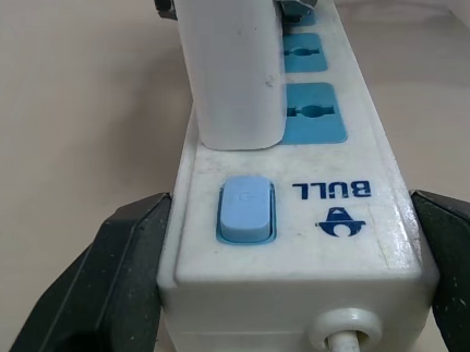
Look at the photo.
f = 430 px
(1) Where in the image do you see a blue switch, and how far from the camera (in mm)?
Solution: 244,209, 95 millimeters
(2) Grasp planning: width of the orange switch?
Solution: Not in the image.
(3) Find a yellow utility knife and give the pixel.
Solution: No yellow utility knife in this image.
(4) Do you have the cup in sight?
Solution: No.
